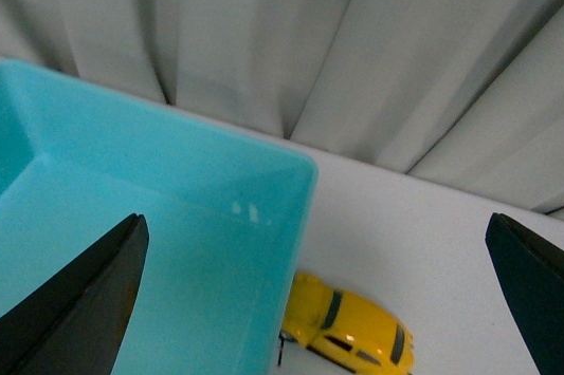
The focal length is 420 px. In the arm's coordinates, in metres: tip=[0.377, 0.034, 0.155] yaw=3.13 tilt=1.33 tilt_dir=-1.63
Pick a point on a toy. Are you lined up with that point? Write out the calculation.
Toy: at (349, 330)
Going straight down, the gripper lands: below the picture
Gap right in the picture: about 0.090 m
Gap up in the picture: about 0.053 m
Picture right, in the arm's axes = (cos(yaw), sin(yaw)) = (cos(3.13), sin(3.13)) = (-1.000, 0.012)
Picture up, in the arm's axes = (-sin(yaw), cos(yaw)) = (-0.012, -1.000)
Move = gap right * picture right + gap up * picture up = 0.090 * (-1.000, 0.012) + 0.053 * (-0.012, -1.000) = (-0.091, -0.052) m
Goal = tip + move = (0.377, 0.034) + (-0.091, -0.052) = (0.286, -0.018) m
Length of the move = sqrt((-0.091)^2 + (-0.052)^2) = 0.105 m
Lined up (within 0.02 m)? 0.105 >= 0.02, so no
